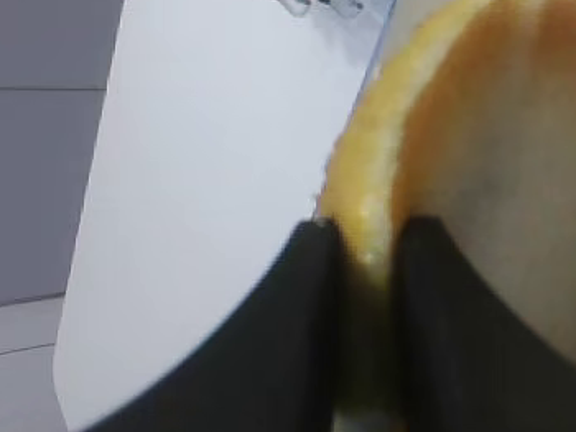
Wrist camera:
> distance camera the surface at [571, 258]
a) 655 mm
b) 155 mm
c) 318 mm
b
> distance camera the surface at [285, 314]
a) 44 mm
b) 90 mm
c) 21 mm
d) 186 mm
b
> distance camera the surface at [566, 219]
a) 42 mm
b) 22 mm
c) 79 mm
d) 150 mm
d
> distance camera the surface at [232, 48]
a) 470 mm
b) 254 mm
a
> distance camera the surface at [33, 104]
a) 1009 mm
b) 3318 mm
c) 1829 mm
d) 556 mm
a
